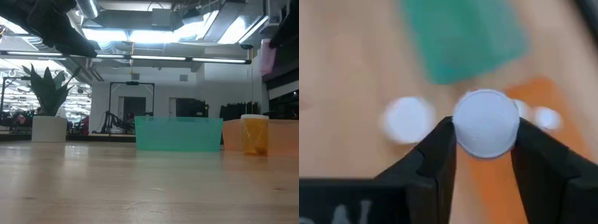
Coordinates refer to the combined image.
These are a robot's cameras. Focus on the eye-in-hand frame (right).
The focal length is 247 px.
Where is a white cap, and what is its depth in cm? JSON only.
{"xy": [485, 113], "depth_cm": 8.9}
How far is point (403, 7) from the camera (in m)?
0.351
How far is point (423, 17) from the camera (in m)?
0.354
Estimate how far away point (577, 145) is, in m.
0.282
